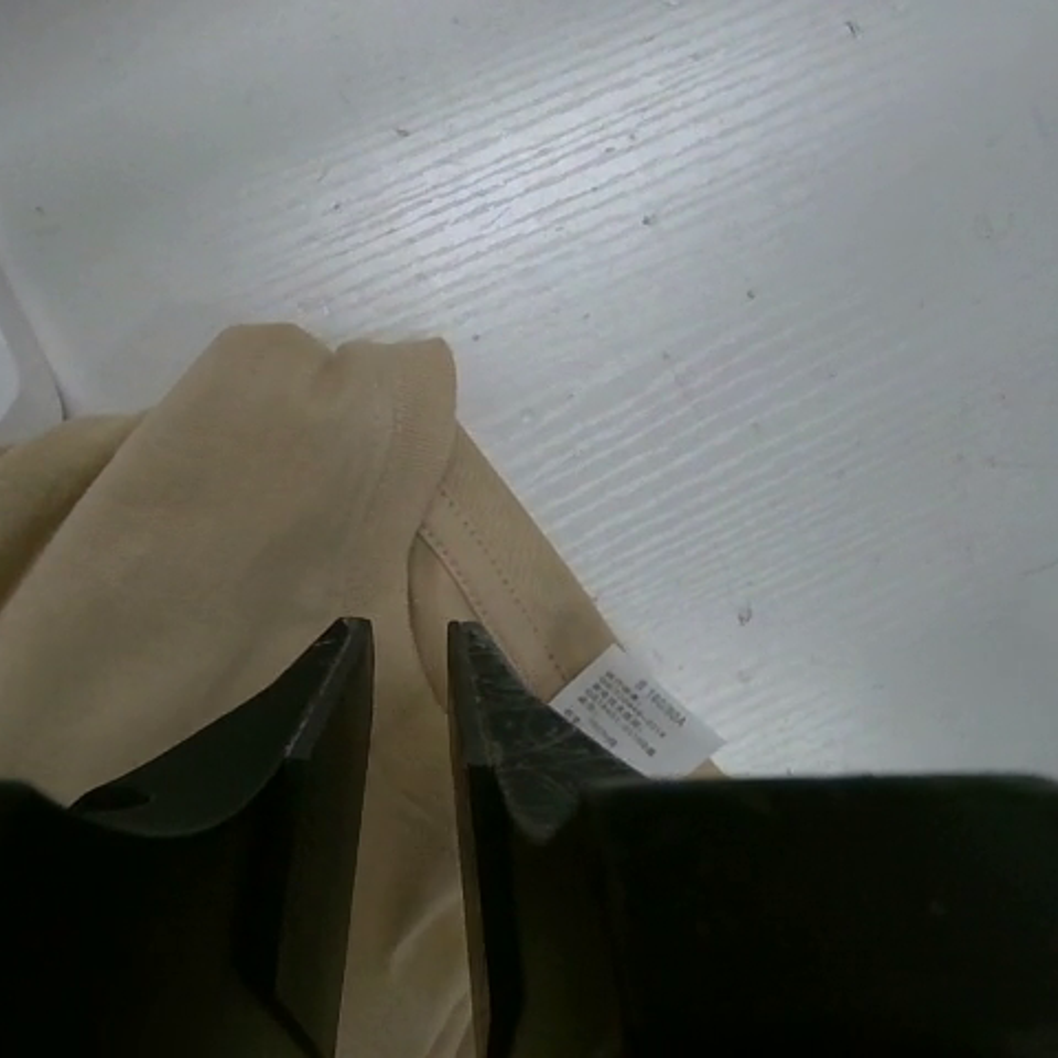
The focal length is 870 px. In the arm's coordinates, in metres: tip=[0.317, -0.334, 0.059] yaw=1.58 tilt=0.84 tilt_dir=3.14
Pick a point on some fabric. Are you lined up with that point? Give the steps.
Fabric: at (38, 611)
Where the gripper would land, going straight down: (410, 608)
Error right in the picture ≈ -0.063 m
Error up in the picture ≈ 0.006 m
Picture right, in the arm's axes = (cos(yaw), sin(yaw)) = (cos(1.58), sin(1.58)) = (-0.009, 1.000)
Picture up, in the arm's axes = (-sin(yaw), cos(yaw)) = (-1.000, -0.009)
Move = error right × picture right + error up × picture up = -0.063 × (-0.009, 1.000) + 0.006 × (-1.000, -0.009) = (-0.005, -0.063) m
Goal = tip + move = (0.317, -0.334) + (-0.005, -0.063) = (0.312, -0.397) m
Length of the move = √((-0.005)² + (-0.063)²) = 0.063 m
Lined up (within 0.02 m)? 0.063 ≥ 0.02, so no
